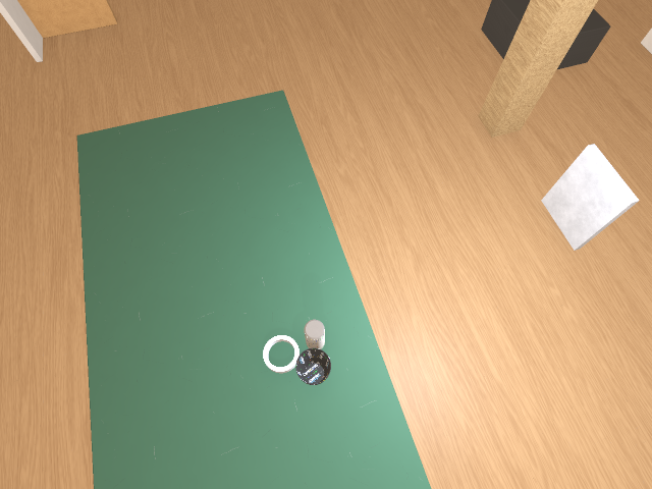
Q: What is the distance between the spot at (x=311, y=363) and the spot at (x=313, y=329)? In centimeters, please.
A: About 13.7 cm
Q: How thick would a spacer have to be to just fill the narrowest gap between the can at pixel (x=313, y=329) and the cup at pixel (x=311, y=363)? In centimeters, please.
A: About 1.6 cm
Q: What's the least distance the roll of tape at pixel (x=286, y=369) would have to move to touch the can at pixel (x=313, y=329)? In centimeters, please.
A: About 2.4 cm
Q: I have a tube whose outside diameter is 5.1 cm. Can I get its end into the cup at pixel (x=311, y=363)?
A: Yes
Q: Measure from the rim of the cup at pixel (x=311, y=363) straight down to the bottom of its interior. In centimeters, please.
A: About 10.6 cm
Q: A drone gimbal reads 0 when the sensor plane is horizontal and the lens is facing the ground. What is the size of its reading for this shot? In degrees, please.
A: About 27°
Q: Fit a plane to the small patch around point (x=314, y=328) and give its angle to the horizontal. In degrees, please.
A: About 0°
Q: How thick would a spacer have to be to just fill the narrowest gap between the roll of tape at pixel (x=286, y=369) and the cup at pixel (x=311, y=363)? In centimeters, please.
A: About 2.3 cm
